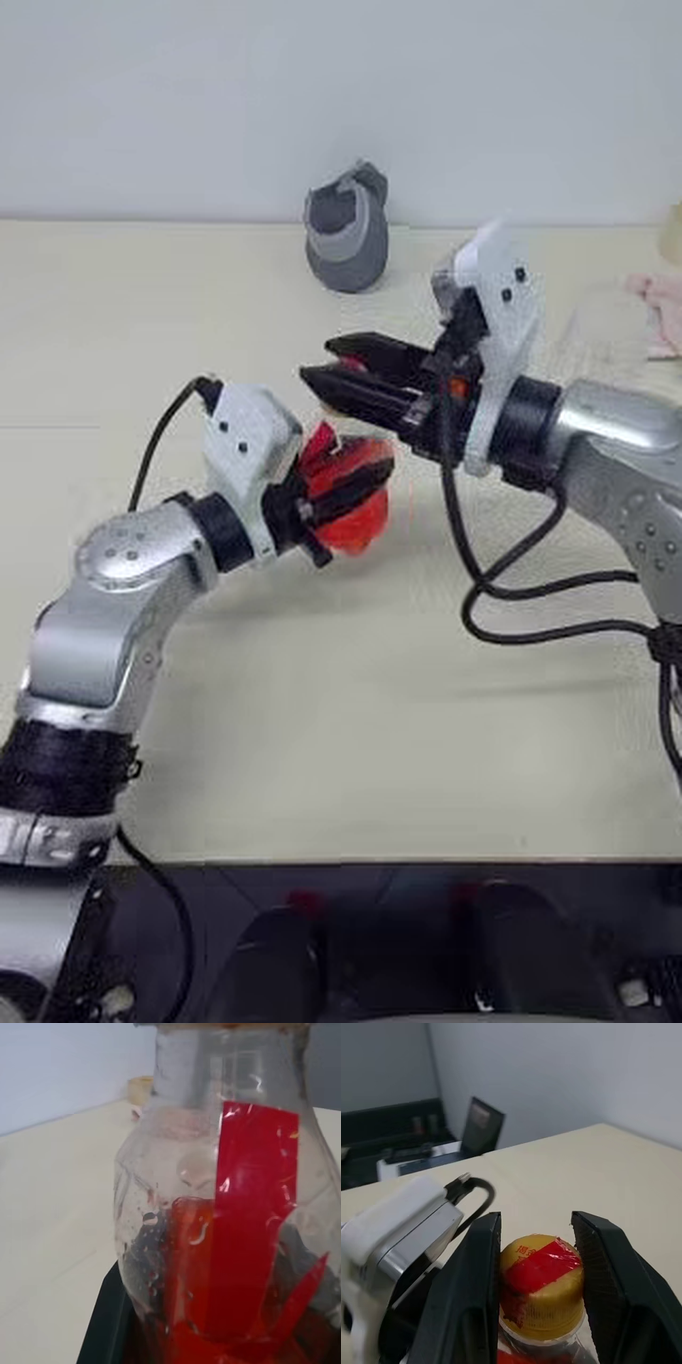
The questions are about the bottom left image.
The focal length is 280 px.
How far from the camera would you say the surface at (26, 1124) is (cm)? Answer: 58.4 centimetres
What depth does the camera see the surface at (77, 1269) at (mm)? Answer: 248 millimetres
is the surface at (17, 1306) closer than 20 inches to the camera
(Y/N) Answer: Y
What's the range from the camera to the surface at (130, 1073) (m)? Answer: 0.730 metres
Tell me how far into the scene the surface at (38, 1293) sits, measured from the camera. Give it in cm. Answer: 23.1 centimetres
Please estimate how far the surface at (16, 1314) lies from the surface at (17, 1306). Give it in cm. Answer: 0.7 centimetres
